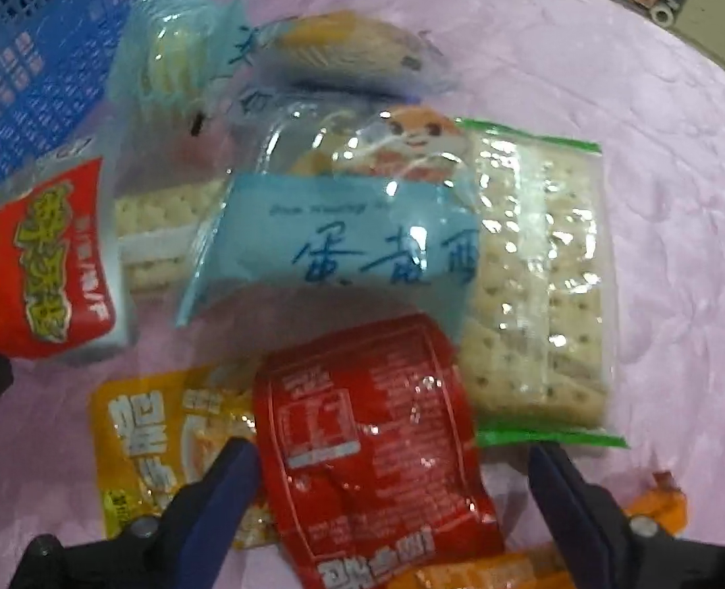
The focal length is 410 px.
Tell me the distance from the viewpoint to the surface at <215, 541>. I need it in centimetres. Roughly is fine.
7 cm
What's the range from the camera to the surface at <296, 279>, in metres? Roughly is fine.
0.10 m
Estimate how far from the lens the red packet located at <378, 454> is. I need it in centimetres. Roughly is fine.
10 cm
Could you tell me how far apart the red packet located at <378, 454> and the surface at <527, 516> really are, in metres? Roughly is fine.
0.06 m
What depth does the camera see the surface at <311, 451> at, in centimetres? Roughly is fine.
11 cm
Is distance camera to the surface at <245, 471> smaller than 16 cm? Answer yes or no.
yes
